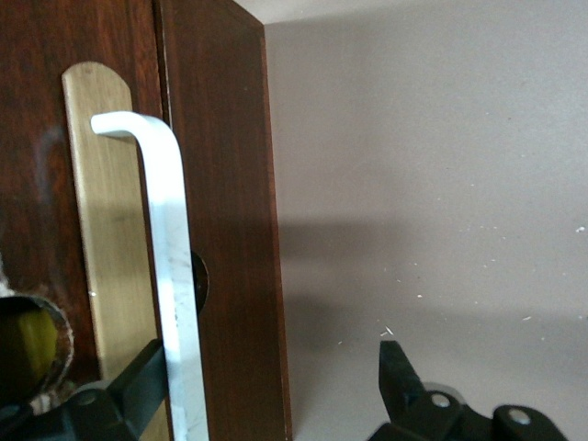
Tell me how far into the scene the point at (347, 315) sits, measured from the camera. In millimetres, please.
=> 271 mm
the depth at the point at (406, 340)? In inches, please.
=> 10 in
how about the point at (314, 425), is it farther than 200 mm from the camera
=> Yes
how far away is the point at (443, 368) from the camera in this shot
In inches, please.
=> 10 in
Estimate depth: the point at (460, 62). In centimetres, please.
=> 22 cm
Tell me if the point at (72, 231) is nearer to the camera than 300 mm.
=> Yes
